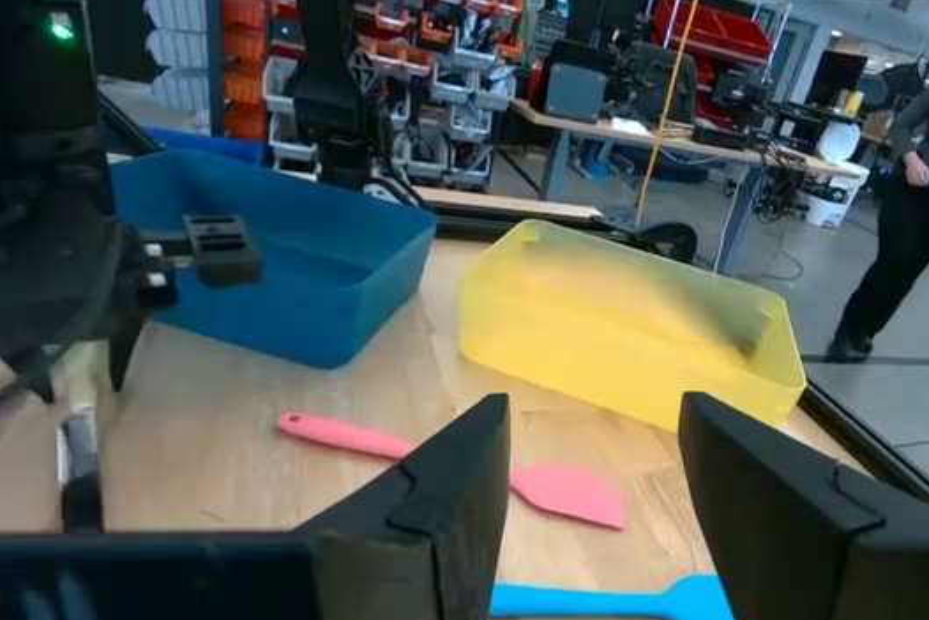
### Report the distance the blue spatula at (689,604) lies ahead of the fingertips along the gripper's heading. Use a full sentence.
The gripper's remaining advance to be level with the blue spatula at (689,604) is 118 mm.

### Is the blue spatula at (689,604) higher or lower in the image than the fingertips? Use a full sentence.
The blue spatula at (689,604) is lower in the image.

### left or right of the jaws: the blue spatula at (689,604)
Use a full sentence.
With the gripper as reference, the blue spatula at (689,604) sits to the right.

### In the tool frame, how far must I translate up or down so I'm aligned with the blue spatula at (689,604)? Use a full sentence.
The gripper's vertical error to the blue spatula at (689,604), expressed in its own frame, is 178 mm down.

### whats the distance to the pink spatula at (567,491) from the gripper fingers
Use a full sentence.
The straight-line distance between the gripper tips and the pink spatula at (567,491) is 244 mm.

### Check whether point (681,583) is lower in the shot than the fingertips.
Yes.

